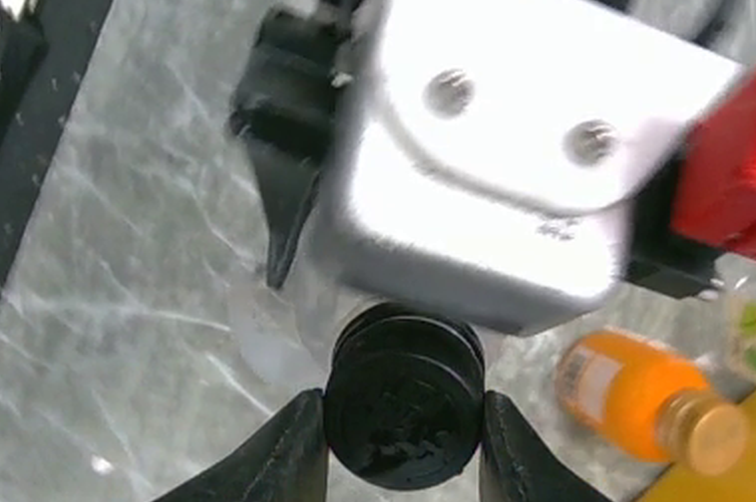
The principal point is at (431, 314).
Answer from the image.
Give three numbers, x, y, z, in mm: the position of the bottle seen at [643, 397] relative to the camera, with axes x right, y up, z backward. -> (115, -45, -423)
